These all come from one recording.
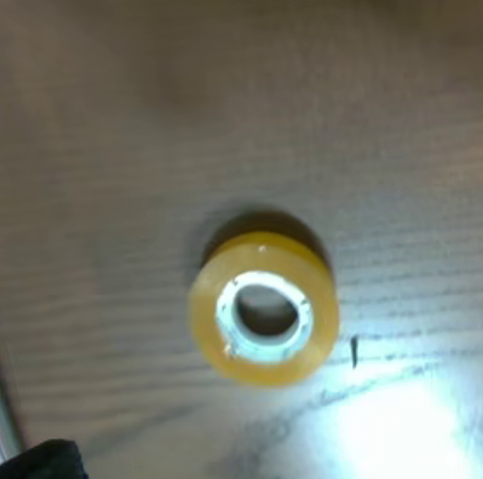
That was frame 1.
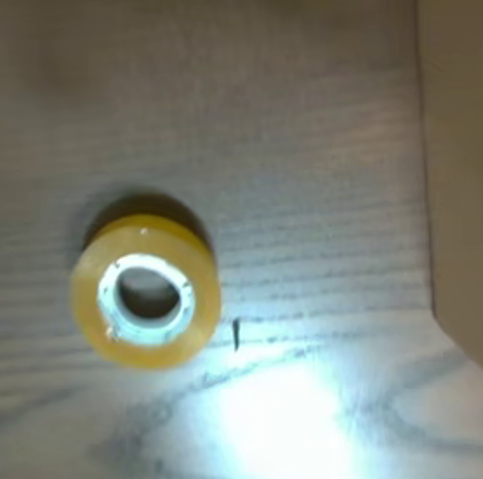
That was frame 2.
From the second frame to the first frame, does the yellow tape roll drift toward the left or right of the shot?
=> Right
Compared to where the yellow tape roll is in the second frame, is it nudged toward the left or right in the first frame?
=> Right
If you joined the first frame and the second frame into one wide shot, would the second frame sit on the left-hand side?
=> No
